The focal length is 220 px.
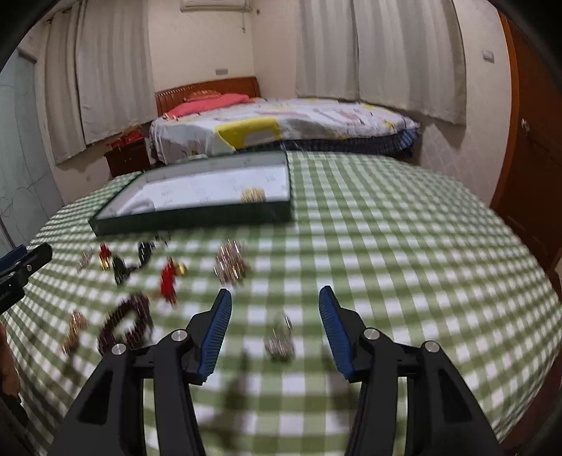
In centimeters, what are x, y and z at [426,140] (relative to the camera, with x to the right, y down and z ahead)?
(111.9, -73.8, 115.3)

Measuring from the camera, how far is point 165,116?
1808 mm

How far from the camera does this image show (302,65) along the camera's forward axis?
160.3 cm

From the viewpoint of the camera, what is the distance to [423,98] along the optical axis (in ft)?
3.145

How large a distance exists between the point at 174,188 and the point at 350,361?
0.409 meters

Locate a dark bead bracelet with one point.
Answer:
[125,322]

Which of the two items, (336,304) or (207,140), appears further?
(207,140)

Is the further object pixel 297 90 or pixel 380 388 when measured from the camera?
pixel 297 90

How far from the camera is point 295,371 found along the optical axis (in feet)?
0.411

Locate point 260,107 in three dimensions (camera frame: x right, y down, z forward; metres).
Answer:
(-0.079, -0.833, 1.155)

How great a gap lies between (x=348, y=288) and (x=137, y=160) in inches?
92.93

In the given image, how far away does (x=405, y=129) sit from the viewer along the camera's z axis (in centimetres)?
106.9

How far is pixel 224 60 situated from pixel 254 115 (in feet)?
7.752

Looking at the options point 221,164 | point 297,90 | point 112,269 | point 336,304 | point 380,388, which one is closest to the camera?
point 380,388

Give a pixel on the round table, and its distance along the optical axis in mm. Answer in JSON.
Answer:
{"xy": [403, 245], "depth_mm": 213}

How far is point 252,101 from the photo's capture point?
200.4 cm

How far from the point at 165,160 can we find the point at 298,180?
5.212ft

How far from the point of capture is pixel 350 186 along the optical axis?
33.4 cm

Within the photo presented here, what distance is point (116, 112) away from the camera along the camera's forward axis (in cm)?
156.3
